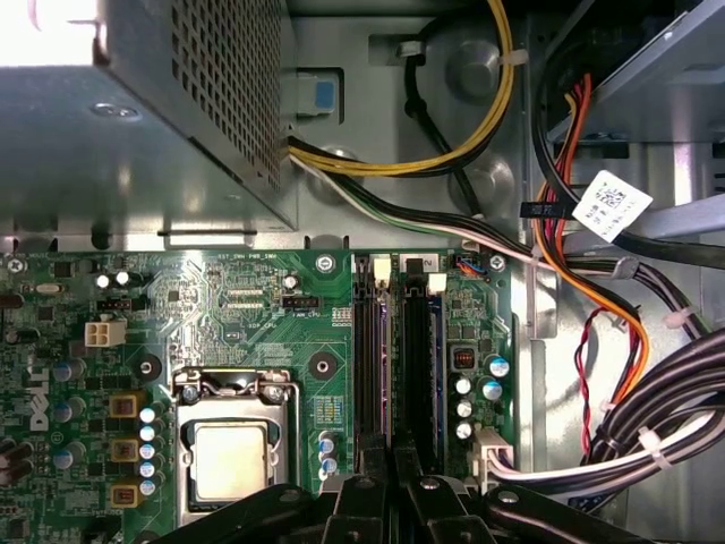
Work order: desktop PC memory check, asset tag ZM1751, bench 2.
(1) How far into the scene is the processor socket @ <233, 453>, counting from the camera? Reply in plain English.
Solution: The distance between the lens and the processor socket @ <233, 453> is 18.2cm.
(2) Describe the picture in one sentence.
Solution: A black gripper reaches over a green motherboard inside an open metal computer case, with a power supply at the upper left and bundled cables on the right.
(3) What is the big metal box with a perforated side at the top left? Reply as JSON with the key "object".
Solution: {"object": "power supply"}
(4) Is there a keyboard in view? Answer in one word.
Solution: No
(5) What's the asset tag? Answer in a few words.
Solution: ZM1751
